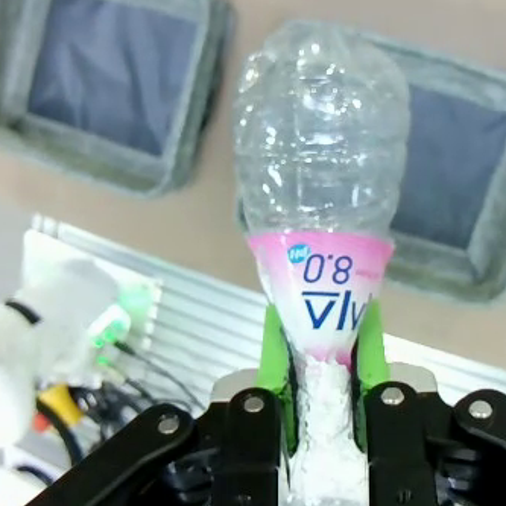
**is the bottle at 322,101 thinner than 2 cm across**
no

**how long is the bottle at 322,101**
7.8 cm

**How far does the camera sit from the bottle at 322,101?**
12.8 cm

